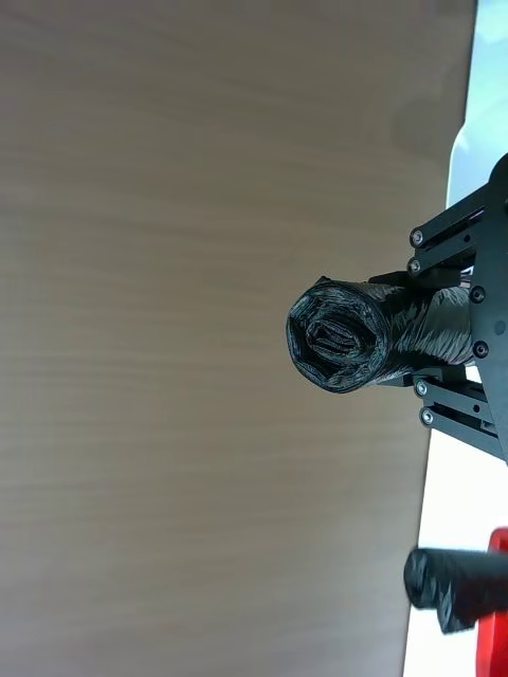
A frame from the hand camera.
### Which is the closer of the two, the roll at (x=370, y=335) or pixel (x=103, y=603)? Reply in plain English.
The roll at (x=370, y=335).

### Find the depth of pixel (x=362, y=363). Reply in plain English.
12.7 centimetres.

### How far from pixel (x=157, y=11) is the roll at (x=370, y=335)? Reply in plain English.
Around 40.4 centimetres, point to point.

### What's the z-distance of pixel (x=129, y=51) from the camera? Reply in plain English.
I'd say 36.8 centimetres.

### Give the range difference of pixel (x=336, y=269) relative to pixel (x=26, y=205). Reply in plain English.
Around 10.5 centimetres, I think.

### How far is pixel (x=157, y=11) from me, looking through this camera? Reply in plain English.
Around 37.1 centimetres.

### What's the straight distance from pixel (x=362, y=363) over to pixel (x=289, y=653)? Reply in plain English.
Roughly 51.3 centimetres in a straight line.

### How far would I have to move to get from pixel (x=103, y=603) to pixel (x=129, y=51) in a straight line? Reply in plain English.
My estimate is 52.3 centimetres.

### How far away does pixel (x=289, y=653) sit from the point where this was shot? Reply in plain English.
About 48.9 centimetres from the camera.

